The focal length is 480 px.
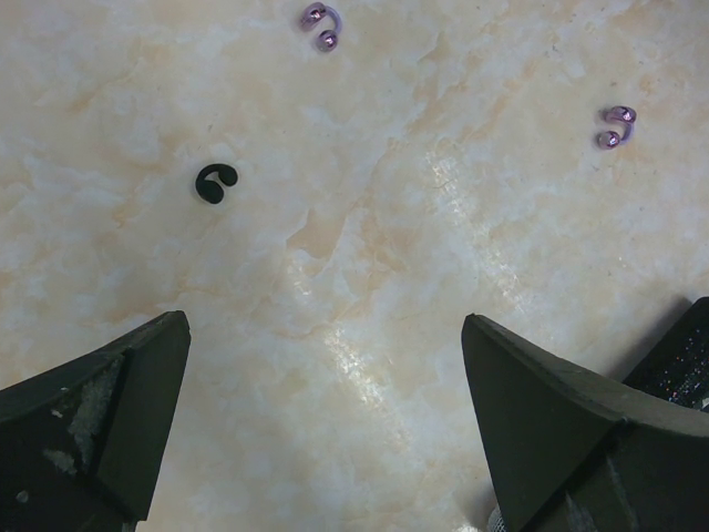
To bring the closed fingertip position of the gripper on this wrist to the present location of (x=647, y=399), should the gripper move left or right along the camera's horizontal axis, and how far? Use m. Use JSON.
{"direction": "right", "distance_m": 0.062}

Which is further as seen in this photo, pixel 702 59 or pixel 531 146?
pixel 702 59

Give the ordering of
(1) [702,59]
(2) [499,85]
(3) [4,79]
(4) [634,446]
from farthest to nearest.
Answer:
(1) [702,59] → (2) [499,85] → (3) [4,79] → (4) [634,446]

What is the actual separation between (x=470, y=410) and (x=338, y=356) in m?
0.101

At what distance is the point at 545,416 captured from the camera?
0.096 m

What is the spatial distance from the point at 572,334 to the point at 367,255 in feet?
0.520

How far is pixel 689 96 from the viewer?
362 mm

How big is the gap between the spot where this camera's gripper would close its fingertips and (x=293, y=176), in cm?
18.2

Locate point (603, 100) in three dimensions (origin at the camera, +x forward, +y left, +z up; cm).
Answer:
(35.0, -17.6, 11.8)

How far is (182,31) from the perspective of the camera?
29.6 cm

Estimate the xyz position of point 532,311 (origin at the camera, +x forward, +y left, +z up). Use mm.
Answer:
(344, -124, -32)

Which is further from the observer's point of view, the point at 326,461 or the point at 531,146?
the point at 531,146

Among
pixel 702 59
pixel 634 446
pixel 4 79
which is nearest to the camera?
pixel 634 446

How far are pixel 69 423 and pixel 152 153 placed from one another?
0.250 meters

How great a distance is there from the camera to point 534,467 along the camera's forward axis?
0.100 m

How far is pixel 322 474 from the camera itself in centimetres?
31.9

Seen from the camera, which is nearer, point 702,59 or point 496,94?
point 496,94

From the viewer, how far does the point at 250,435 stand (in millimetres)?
310

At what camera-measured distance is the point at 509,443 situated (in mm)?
114

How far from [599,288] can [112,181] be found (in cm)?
34.0

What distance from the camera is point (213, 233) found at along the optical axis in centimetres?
30.2

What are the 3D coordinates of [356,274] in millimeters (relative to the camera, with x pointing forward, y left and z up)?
(320, 0, -5)

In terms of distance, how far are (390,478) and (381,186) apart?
0.197 metres

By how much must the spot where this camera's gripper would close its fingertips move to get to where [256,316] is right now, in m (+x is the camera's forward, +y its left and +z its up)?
(0.160, 0.054, -0.013)

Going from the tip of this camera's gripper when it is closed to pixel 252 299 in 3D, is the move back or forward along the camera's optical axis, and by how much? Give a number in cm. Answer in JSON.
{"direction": "forward", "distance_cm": 15.9}

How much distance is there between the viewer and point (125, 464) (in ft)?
0.331

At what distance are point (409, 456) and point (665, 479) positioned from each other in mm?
285
